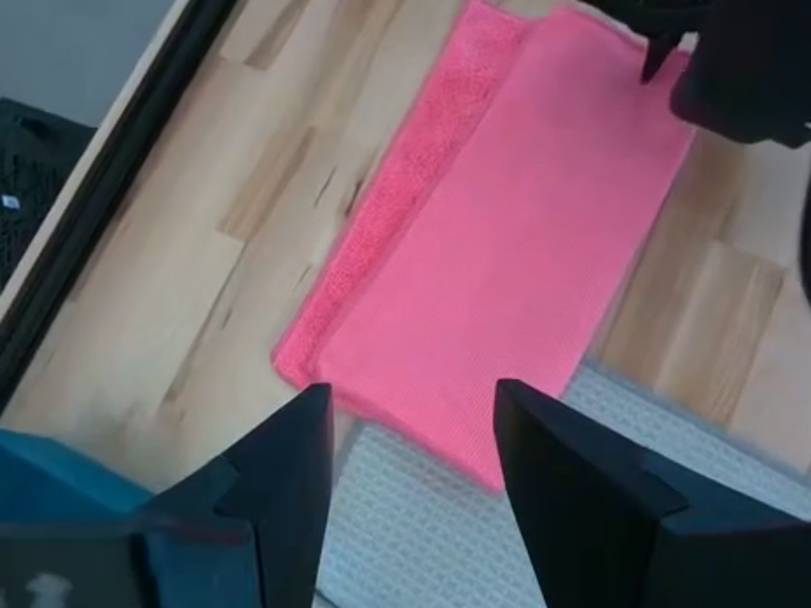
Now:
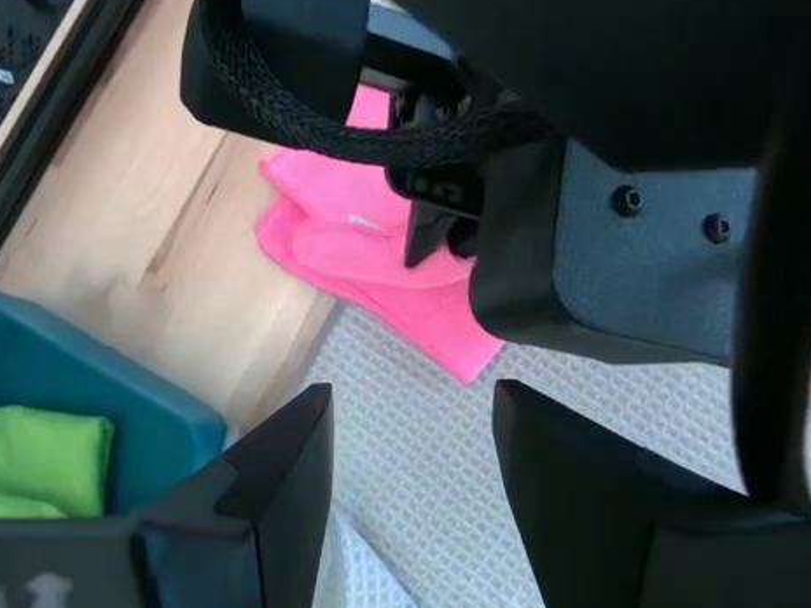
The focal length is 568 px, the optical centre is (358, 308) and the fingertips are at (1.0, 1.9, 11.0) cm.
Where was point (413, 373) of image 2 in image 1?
[435, 487]
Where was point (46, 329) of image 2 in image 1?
[63, 467]
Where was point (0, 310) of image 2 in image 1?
[19, 454]
